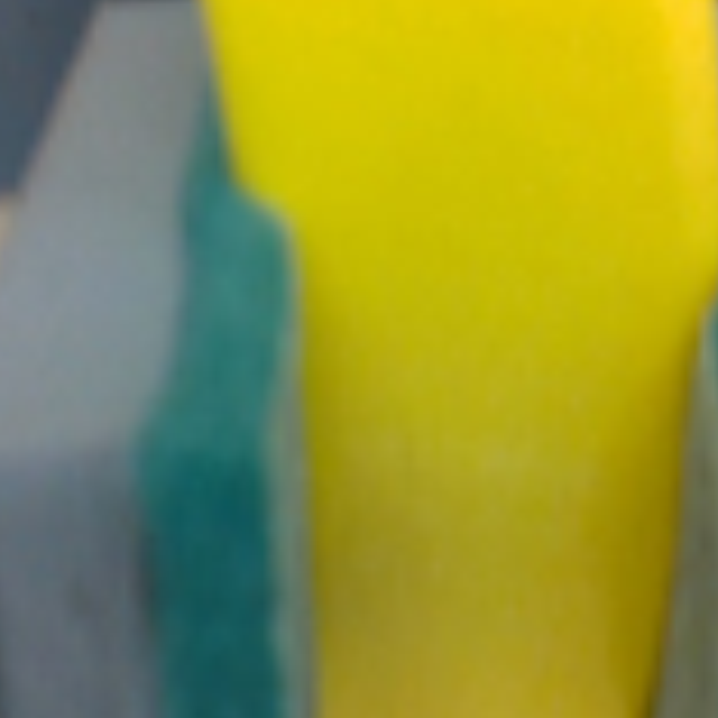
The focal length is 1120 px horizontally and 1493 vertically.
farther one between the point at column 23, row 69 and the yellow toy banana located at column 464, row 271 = the point at column 23, row 69
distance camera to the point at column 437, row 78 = 2.3 in
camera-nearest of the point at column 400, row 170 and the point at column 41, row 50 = the point at column 400, row 170
